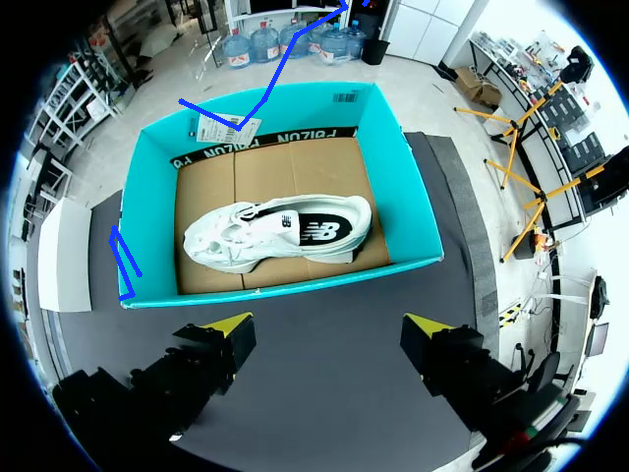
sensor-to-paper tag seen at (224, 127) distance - 282 millimetres.
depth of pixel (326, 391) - 299 millimetres.
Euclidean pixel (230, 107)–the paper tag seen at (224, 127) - 47 millimetres.
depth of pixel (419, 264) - 199 millimetres.
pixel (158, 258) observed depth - 252 millimetres.
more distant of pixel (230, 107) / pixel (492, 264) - Pixel (492, 264).
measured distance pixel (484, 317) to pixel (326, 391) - 380 millimetres.
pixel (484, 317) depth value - 356 millimetres.
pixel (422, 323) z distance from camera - 89 millimetres.
